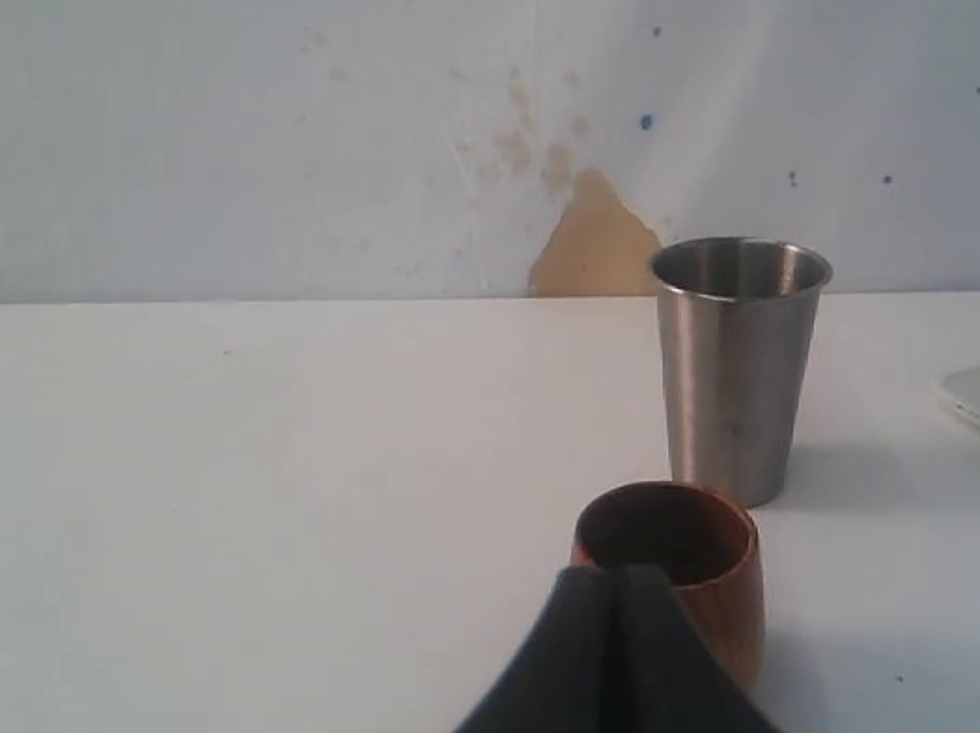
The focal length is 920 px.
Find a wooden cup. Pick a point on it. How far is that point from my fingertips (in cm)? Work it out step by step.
Where the fingertips would meet: at (606, 617), depth ~ 12.0 cm
Wooden cup: at (678, 526), depth ~ 36.1 cm
Ahead = object depth - fingertip depth = 36.1 - 12.0 = 24.1 cm
Right of the fingertips ~ 3.2 cm
Down from the fingertips ~ 2.9 cm
Distance = sqrt(ahead**2 + right**2 + down**2) = sqrt(24.1**2 + 3.2**2 + 2.9**2) = 24.5 cm
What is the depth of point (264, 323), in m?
0.707
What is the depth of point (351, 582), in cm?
43.0
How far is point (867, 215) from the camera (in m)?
0.734
